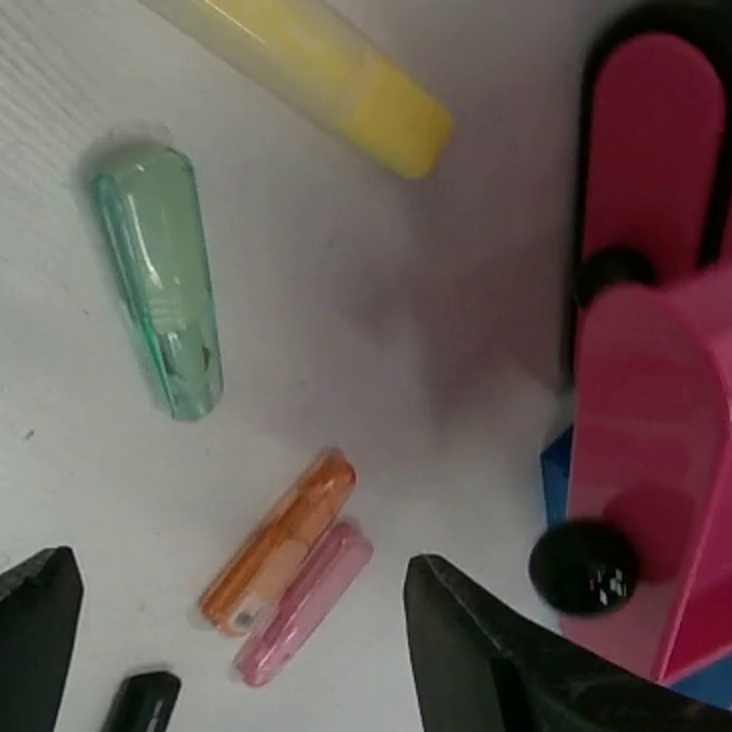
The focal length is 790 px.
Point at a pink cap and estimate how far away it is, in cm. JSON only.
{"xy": [303, 607], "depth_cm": 34.4}
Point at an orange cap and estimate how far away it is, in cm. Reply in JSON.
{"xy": [277, 543], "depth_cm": 31.2}
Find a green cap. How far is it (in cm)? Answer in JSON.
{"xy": [161, 279], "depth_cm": 21.6}
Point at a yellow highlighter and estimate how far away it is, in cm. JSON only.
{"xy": [303, 69], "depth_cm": 20.9}
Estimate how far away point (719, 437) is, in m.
0.176
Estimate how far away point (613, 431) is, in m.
0.211
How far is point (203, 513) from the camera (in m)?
0.292
